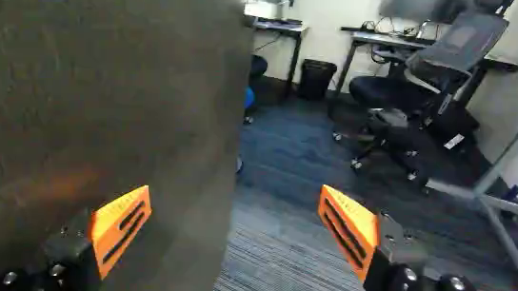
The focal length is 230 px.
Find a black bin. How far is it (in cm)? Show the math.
Location: (317, 73)
Opposite edges: (301, 78), (329, 83)
Span in the image = √((329 − 301)² + (83 − 78)²) = 28 px
Physical span ≈ 31.9 cm
Distance = focal length × physical span ÷ span in the image = 230 × 31.9 ÷ 28 = 262.0 cm
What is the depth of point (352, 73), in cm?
256.6
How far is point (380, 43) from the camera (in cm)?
189.3
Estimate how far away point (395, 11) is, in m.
2.074
